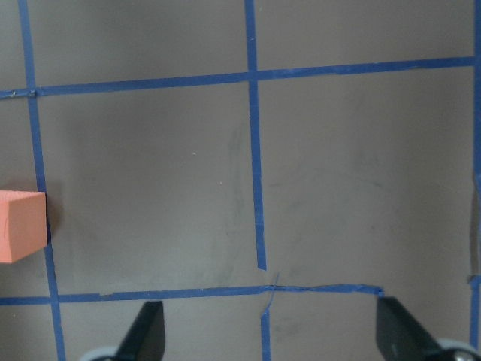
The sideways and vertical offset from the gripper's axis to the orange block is 239 millimetres to the left and 9 millimetres up.
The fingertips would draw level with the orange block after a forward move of 196 millimetres.
